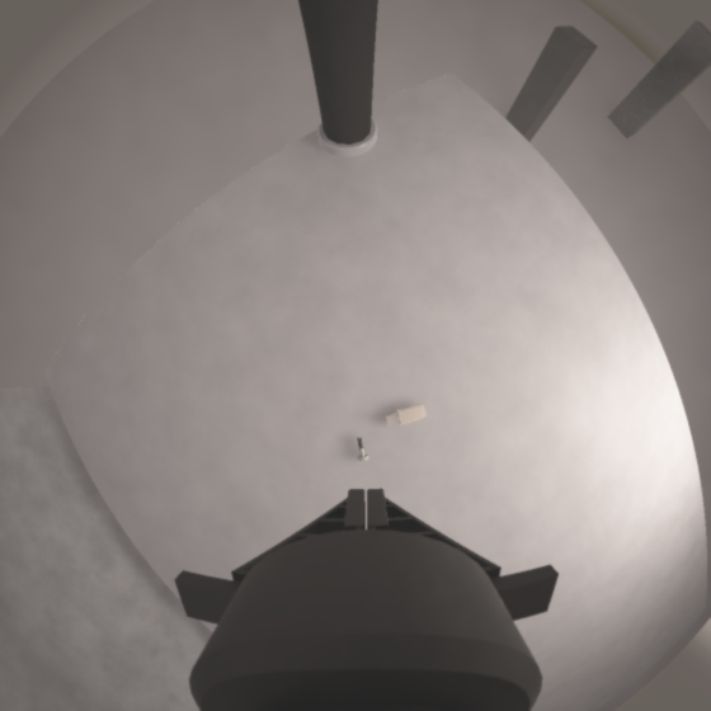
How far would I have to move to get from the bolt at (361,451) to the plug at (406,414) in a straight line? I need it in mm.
72 millimetres
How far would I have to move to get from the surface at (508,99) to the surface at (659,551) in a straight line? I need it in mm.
2047 millimetres
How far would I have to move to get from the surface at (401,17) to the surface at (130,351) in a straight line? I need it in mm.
2524 millimetres
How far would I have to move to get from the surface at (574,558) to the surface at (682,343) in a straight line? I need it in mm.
1761 millimetres
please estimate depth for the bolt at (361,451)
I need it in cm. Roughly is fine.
39 centimetres
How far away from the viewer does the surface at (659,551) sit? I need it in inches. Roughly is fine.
15 inches
